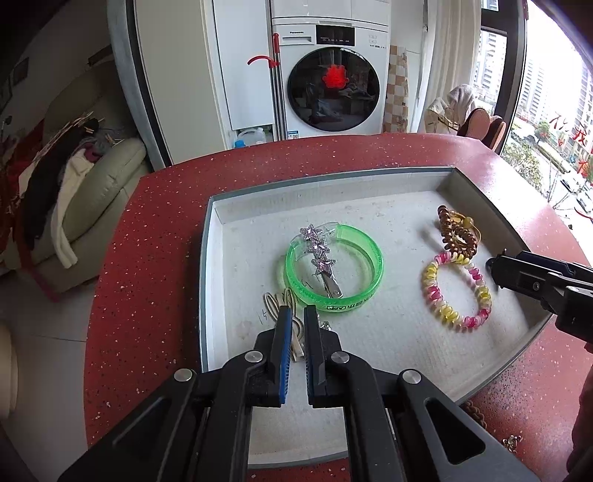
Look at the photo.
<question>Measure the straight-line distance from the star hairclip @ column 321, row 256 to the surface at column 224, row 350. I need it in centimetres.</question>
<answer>9.5</answer>
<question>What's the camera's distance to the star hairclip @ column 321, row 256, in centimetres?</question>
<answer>16.4</answer>
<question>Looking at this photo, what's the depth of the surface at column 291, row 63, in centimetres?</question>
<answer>80.6</answer>
